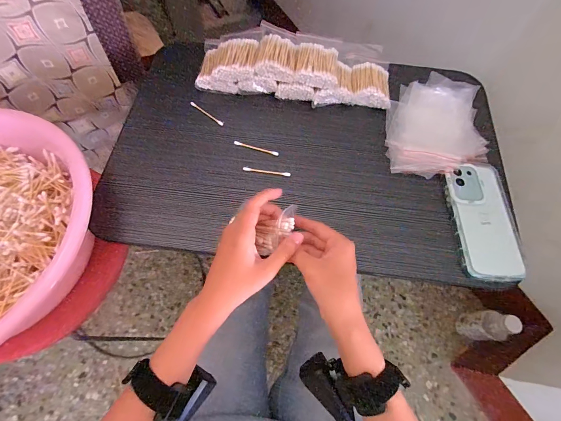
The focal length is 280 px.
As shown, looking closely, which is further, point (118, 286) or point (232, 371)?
point (118, 286)

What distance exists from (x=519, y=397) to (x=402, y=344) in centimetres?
24.5

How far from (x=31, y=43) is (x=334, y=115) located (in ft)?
1.619

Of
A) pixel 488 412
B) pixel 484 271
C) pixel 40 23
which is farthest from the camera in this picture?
pixel 488 412

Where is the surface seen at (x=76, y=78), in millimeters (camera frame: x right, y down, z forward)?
(-369, -238, 511)

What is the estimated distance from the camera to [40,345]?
0.372 metres

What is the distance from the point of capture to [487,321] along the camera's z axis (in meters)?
0.668

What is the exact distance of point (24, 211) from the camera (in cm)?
36.5

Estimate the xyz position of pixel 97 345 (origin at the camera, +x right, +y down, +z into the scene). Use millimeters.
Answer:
(-491, 363, 760)

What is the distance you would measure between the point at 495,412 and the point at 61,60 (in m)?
1.201

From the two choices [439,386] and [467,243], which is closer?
[467,243]

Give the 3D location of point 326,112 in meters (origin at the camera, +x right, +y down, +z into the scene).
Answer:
(0.079, -0.166, 0.478)

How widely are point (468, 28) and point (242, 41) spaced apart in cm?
48.6

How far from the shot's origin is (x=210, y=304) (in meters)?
0.290

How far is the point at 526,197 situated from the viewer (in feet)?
1.967

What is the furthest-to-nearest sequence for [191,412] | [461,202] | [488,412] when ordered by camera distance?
1. [488,412]
2. [461,202]
3. [191,412]

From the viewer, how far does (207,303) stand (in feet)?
0.952

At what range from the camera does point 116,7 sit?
0.489 m

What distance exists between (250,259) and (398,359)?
659mm

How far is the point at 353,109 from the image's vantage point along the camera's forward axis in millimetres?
476

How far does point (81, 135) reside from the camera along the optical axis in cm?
64.9

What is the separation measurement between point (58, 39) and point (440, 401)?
43.89 inches
